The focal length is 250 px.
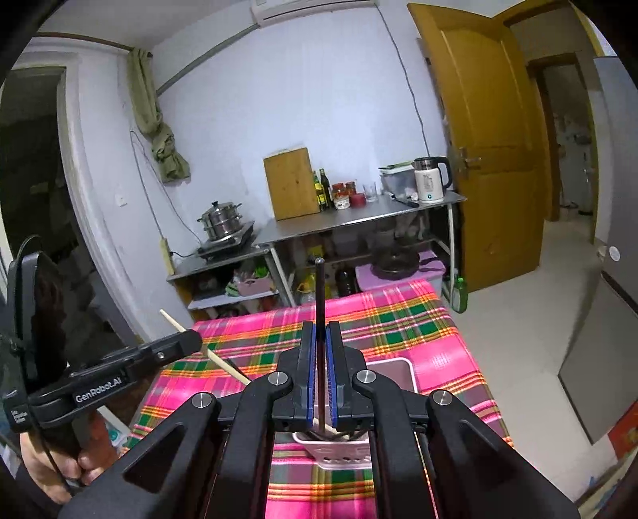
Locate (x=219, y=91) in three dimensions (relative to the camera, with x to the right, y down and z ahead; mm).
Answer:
(-704, -1261, 1305)

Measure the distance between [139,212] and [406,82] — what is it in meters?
1.94

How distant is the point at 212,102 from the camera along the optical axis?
1340mm

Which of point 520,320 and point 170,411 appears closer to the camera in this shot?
point 170,411

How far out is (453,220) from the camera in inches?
50.60

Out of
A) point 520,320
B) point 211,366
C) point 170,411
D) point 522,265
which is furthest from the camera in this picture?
point 522,265

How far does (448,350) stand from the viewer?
0.41m

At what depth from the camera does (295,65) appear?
4.067ft

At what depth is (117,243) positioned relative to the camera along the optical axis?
1018 millimetres

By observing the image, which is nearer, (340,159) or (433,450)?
(433,450)

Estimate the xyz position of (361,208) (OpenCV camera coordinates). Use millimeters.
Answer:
(255, -355, 1413)

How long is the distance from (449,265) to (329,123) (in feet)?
3.94

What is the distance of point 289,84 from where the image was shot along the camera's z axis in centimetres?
130.8

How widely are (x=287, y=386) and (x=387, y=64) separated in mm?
1865

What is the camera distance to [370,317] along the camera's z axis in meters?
0.58

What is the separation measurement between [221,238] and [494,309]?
71.29 inches

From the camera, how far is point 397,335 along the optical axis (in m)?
0.50
